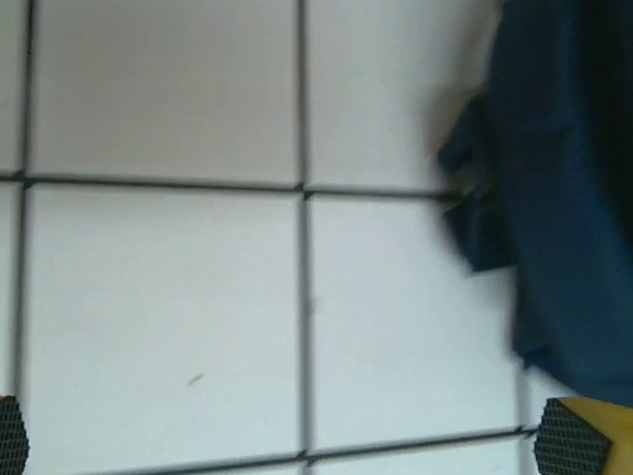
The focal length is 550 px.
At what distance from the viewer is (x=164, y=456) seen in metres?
0.185

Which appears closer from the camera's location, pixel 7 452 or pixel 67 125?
pixel 7 452

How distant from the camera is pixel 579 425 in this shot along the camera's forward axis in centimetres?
8.7

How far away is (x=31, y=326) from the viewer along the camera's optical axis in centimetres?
17.2

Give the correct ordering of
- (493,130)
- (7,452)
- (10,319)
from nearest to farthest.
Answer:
(7,452) < (10,319) < (493,130)

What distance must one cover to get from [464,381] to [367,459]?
0.171 feet

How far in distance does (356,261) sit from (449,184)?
55 mm

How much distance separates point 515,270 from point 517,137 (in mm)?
68

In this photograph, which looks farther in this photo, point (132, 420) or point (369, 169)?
point (369, 169)

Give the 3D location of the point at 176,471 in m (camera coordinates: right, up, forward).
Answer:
(-0.048, -0.081, 0.186)

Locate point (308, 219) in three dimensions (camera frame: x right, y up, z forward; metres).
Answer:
(-0.003, 0.007, 0.211)

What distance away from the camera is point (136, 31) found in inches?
7.54

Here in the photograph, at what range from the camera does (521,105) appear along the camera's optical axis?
0.200 meters

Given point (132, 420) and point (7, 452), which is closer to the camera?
point (7, 452)

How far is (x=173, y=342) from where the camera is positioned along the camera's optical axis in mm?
189

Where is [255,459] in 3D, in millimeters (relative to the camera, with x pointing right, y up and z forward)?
(-22, -80, 197)

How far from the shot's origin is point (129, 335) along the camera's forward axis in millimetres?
183

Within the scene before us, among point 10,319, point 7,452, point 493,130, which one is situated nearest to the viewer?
point 7,452

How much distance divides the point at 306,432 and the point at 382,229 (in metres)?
0.084

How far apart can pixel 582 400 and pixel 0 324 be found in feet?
0.536

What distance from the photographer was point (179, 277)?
0.627ft

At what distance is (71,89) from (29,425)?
4.44 inches

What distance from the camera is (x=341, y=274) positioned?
0.705ft
